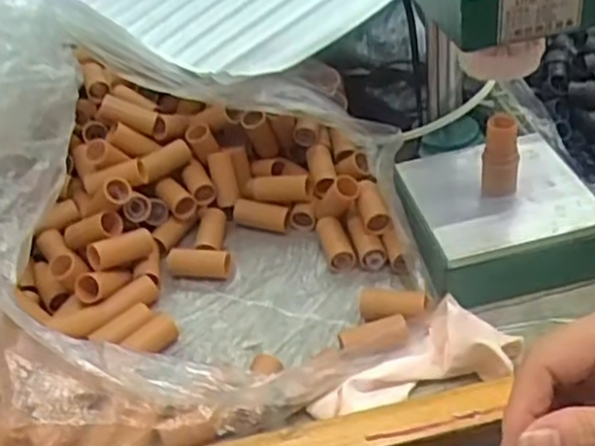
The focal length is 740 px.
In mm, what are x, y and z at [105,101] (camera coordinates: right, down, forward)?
(-159, -101, 617)

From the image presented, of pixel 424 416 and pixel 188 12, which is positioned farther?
pixel 188 12

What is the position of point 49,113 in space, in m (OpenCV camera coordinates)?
(-0.179, -0.079, 0.540)

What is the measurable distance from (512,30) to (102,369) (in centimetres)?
29.8

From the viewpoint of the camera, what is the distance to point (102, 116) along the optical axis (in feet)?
2.051

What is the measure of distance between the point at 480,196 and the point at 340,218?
0.371 ft

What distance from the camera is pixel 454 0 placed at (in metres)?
0.405

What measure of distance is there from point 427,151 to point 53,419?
13.82 inches

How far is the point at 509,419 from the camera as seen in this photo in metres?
0.293

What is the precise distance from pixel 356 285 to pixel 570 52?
28.3 centimetres

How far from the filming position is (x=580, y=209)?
512 mm

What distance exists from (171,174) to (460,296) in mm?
261

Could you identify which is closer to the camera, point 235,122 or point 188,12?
point 235,122

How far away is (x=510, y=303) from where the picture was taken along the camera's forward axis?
1.708ft

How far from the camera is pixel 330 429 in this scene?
0.431 m

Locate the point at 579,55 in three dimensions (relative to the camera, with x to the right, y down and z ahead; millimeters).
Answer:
(245, -145, 640)

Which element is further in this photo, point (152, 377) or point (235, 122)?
point (235, 122)

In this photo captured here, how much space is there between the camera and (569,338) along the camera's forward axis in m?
0.294

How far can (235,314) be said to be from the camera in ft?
1.778

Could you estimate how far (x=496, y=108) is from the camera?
627 mm

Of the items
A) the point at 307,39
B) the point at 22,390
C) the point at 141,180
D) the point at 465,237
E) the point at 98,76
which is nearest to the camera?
the point at 22,390

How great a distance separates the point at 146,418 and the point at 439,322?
0.675ft

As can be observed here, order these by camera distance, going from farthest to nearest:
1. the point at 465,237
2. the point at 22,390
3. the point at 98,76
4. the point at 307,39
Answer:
the point at 307,39
the point at 98,76
the point at 465,237
the point at 22,390
